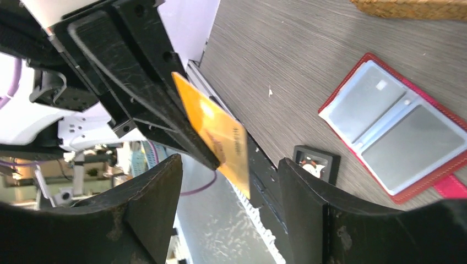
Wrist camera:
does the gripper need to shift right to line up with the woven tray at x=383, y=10 yes
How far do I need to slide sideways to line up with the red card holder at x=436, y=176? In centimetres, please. right: 20.8 cm
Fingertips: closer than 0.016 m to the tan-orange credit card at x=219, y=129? no
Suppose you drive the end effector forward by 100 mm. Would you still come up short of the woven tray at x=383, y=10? yes
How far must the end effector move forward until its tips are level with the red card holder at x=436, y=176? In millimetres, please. about 37 mm
